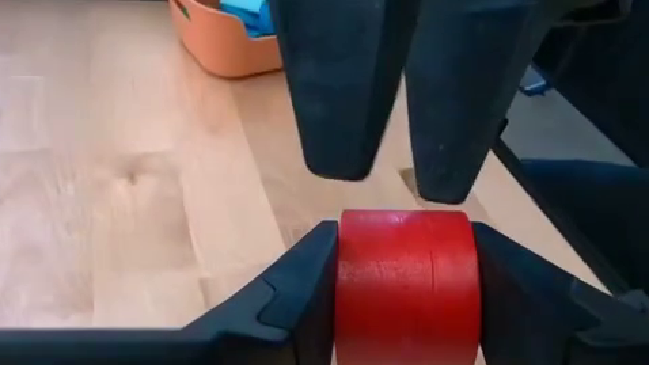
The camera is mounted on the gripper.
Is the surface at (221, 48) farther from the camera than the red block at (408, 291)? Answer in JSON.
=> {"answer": true}
